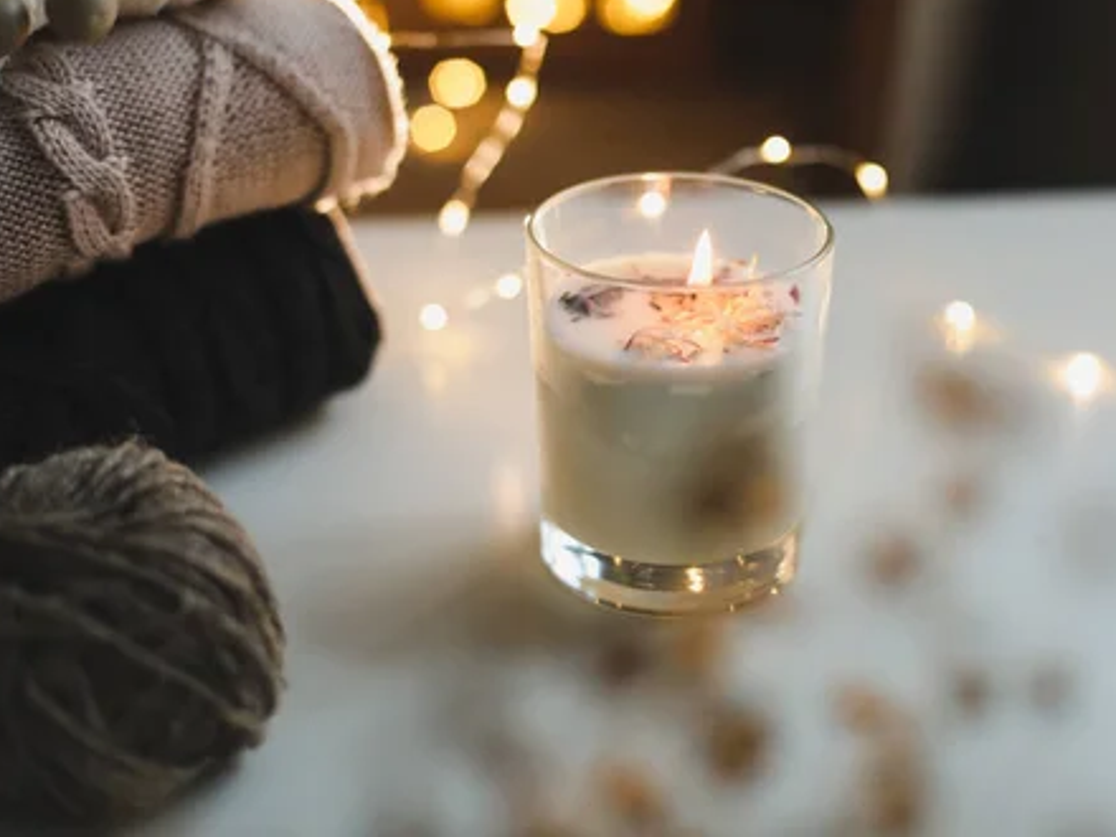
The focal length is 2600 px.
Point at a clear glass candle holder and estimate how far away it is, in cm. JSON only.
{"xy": [675, 384], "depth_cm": 60.4}
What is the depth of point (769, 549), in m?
0.639
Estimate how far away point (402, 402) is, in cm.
72.5
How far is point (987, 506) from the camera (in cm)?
68.3
